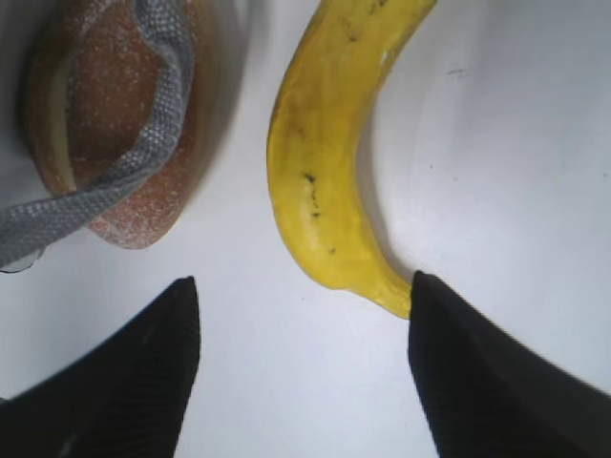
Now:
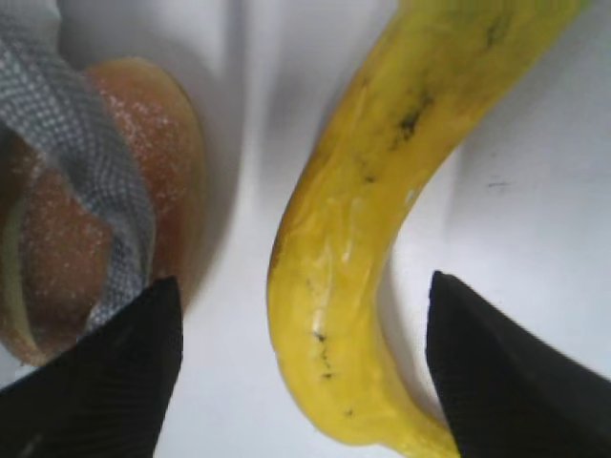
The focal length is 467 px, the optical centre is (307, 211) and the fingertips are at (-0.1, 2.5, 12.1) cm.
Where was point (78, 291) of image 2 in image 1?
[116, 122]
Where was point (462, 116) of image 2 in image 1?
out of view
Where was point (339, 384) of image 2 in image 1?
[325, 222]
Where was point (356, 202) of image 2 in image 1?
[341, 60]
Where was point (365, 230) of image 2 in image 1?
[348, 84]
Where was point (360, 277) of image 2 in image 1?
[343, 126]
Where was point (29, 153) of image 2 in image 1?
[79, 14]
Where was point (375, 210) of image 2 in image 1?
[356, 67]
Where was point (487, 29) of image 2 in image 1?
out of view
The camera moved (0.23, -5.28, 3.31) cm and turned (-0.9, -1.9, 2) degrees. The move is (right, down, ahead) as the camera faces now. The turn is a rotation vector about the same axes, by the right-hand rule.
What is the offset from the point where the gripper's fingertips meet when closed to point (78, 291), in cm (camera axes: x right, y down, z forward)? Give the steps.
In image 1: (116, 122)
Lens distortion: small
Corrected for the turn = (116, 122) rotated by (0.9, 1.9, -2) degrees = (130, 122)
Parallax in y = 122 − 291 = -169 px
Pixels from centre = 122 − 211 = -89 px
Depth = (focal length × move down − pixels from centre × move ahead) ÷ parallax = (467 × (-5.28) − (-89) × 3.31) ÷ (-169) = (-2465.76 − (-294.59)) ÷ (-169) = -2171.17 ÷ (-169) = 12.8 cm
Right of the camera = (x − centre x) × depth ÷ focal length = (78 − 307) × 12.8 ÷ 467 = -6.3 cm
Down from the camera = (y − centre y) × depth ÷ focal length = (291 − 211) × 12.8 ÷ 467 = 2.2 cm
From the fingertips = (right, down, depth) − fingertips = (-6.3, 2.2, 12.8) − (-0.1, 2.5, 12.1) = (-6.2, -0.3, 0.7) cm
Between the fingers? no
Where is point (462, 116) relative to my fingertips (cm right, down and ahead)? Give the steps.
In image 1: out of view, so can't triangulate
Estimated depth ≈ 11.6 cm
Right of the camera = (x − centre x) × depth ÷ focal length = (462 − 307) × 11.6 ÷ 467 = 3.9 cm
Down from the camera = (y − centre y) × depth ÷ focal length = (116 − 211) × 11.6 ÷ 467 = -2.4 cm
From the fingertips = (right, down, depth) − fingertips = (3.9, -2.4, 11.6) − (-0.1, 2.5, 12.1) = (4.0, -4.9, -0.5) cm
Between the fingers? no
